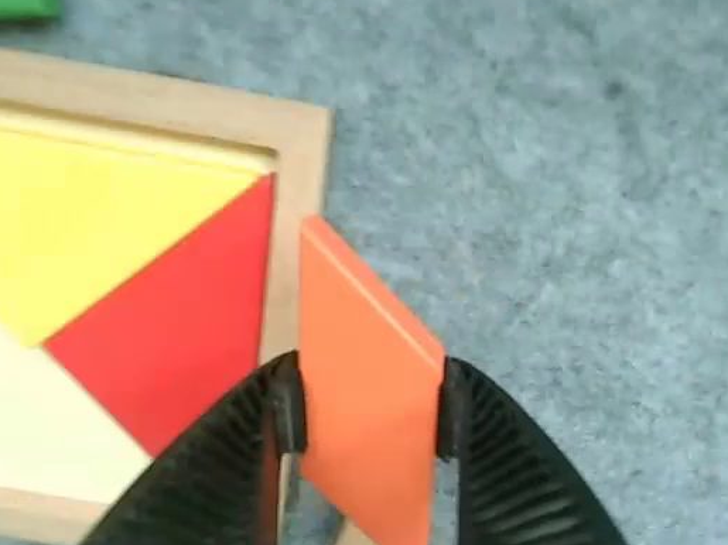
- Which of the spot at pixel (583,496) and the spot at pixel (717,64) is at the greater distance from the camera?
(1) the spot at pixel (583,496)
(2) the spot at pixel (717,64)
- 2
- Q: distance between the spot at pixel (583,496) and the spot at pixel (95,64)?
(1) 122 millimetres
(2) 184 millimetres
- 1
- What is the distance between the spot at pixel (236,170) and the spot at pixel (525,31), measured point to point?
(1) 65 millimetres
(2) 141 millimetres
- 1
